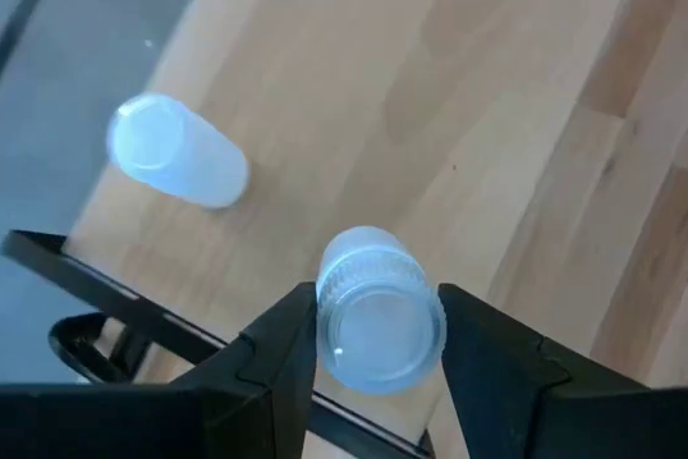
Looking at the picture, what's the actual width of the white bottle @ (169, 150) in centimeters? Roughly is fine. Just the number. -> 3
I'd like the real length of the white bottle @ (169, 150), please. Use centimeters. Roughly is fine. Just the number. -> 6
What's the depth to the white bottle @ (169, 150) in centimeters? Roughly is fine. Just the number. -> 14
